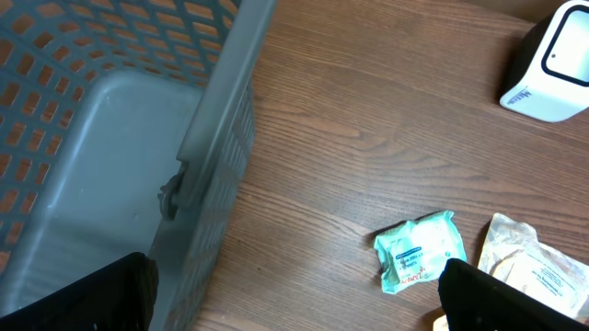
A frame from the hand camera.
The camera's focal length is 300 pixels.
> To get the packet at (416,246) onto the basket at (127,110), is the required image direction down or up? Format: JSON
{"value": "up"}
> If the packet stays put, which way does the basket at (127,110) go to reach it, right or left? Format: JSON
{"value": "right"}
> Would the robot find the packet too wide for its fingers, which open to 9 centimetres? Format: JSON
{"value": false}
